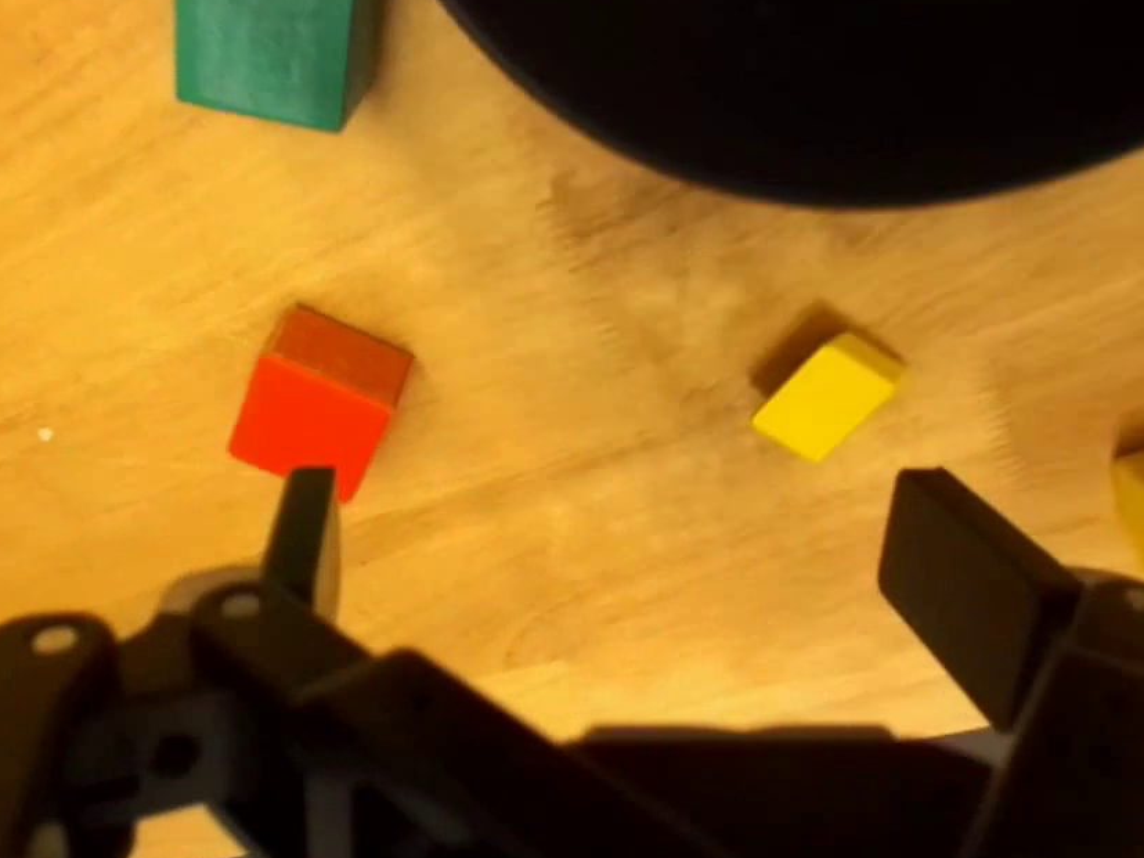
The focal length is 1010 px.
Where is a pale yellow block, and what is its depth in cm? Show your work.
Pixel: (838, 388)
Edge pixels: (782, 444), (878, 349)
Span in the image = √((878 - 782)² + (444 - 349)²) = 135 px
Actual span ≈ 3.2 cm
Distance = focal length · actual span / span in the image = 1010 · 3.2 / 135 = 23.9 cm
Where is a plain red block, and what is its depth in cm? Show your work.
Pixel: (328, 377)
Edge pixels: (290, 471), (351, 327)
Span in the image = √((351 - 290)² + (471 - 327)²) = 156 px
Actual span ≈ 4.2 cm
Distance = focal length · actual span / span in the image = 1010 · 4.2 / 156 = 27.2 cm
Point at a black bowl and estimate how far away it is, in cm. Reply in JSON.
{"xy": [819, 58], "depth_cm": 19.6}
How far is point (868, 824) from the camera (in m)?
0.09
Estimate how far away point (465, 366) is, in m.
0.28
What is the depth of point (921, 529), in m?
0.15
